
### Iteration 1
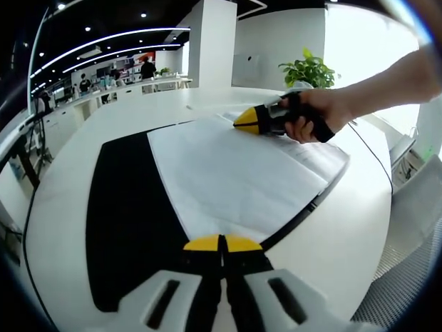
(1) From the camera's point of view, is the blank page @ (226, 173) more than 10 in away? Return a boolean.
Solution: False
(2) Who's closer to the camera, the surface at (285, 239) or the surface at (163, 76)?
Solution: surface at (285, 239)
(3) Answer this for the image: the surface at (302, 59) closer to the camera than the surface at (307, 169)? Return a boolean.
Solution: False
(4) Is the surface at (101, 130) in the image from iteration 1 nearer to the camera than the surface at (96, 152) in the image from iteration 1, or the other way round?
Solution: surface at (96, 152) in the image from iteration 1

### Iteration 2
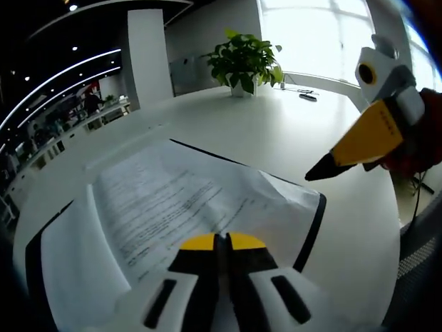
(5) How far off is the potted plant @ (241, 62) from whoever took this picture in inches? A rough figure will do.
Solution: 21

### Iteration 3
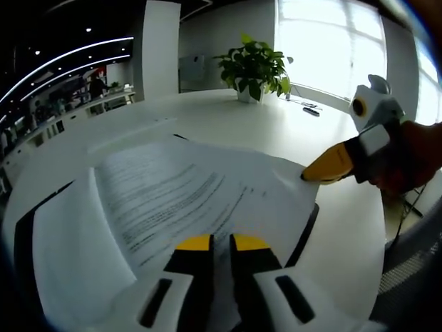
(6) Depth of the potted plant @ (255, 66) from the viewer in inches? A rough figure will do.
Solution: 22
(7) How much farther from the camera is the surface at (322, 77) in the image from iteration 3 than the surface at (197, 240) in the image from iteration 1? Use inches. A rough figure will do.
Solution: 55
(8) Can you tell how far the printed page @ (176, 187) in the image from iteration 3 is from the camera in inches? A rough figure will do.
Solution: 7

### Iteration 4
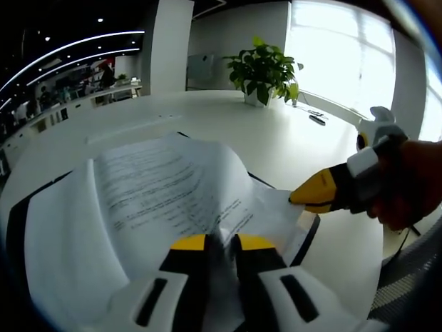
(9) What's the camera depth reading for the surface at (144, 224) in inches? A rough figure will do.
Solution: 5
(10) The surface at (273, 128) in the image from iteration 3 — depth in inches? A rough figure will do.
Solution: 16
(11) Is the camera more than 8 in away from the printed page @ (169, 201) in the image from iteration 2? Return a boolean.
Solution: False
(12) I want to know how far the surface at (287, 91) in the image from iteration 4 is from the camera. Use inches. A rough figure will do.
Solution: 26
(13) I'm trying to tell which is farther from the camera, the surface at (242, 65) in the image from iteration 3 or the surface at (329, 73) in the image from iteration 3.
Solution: surface at (329, 73) in the image from iteration 3
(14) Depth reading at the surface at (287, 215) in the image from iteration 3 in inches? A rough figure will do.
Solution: 5
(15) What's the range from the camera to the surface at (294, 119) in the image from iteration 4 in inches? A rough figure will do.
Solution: 23
